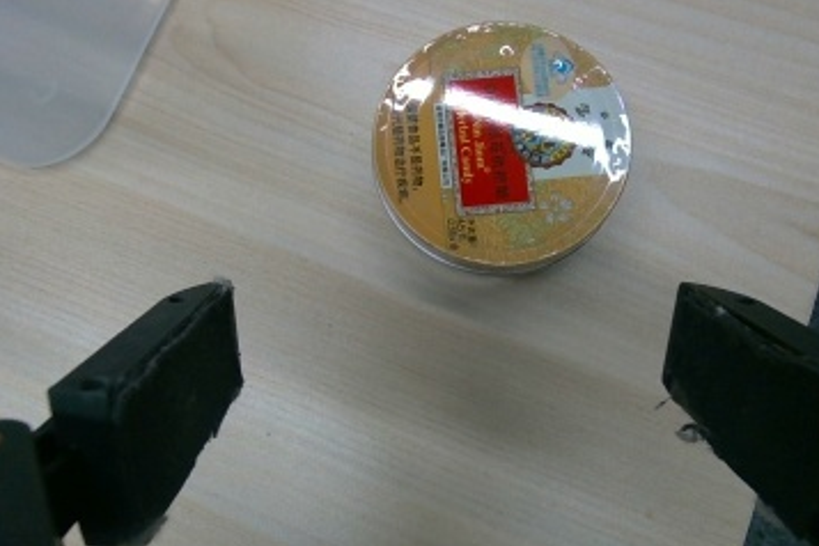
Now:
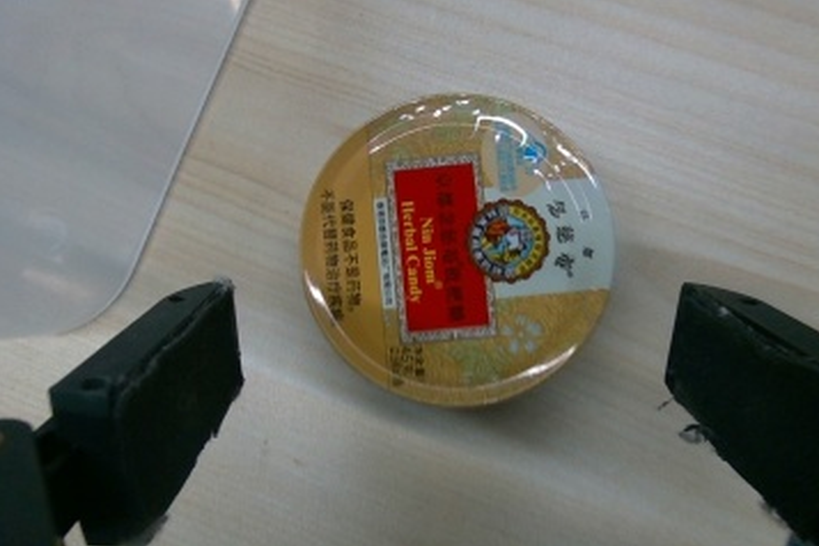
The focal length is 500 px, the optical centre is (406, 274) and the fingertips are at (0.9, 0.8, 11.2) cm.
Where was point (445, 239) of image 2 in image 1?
[492, 134]
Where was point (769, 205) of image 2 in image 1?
[752, 124]
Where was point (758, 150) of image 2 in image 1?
[744, 82]
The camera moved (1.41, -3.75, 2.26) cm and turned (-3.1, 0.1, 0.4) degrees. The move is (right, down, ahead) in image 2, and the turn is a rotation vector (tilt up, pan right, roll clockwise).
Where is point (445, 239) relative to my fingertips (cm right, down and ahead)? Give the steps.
Match in image 1: (492, 134)
Lens distortion: small
Corrected for the turn = (492, 134) rotated by (3.1, -0.1, -0.4) degrees = (491, 104)
Shift in y = 104 - 239 = -135 px
Pixels from centre = 104 - 274 = -170 px
Depth = (focal length * move down - pixels from centre * move ahead) / shift = (500 * (-3.75) - (-170) * 2.26) / (-135) = (-1875 - (-384.2)) / (-135) = -1490.8 / (-135) = 11.0 cm
Right of the camera = (x - centre x) * depth / focal length = (445 - 406) * 11.0 / 500 = 0.9 cm
Down from the camera = (y - centre y) * depth / focal length = (239 - 274) * 11.0 / 500 = -0.8 cm
From the fingertips = (right, down, depth) - fingertips = (0.9, -0.8, 11.0) - (0.9, 0.8, 11.2) = (0.0, -1.6, -0.2) cm
Between the fingers? maybe
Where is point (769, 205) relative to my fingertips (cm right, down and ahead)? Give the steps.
Match in image 1: (752, 124)
Lens distortion: small
Corrected for the turn = (752, 124) rotated by (3.1, -0.1, -0.4) degrees = (756, 92)
Shift in y = 92 - 205 = -113 px
Pixels from centre = 92 - 274 = -182 px
Depth = (focal length * move down - pixels from centre * move ahead) / shift = (500 * (-3.75) - (-182) * 2.26) / (-113) = (-1875 - (-411.32)) / (-113) = -1463.68 / (-113) = 13.0 cm
Right of the camera: about 9.6 cm
Down from the camera: about -1.8 cm
From the fingertips = (right, down, depth) - fingertips = (9.6, -1.8, 13.0) - (0.9, 0.8, 11.2) = (8.7, -2.6, 1.8) cm
Between the fingers? no
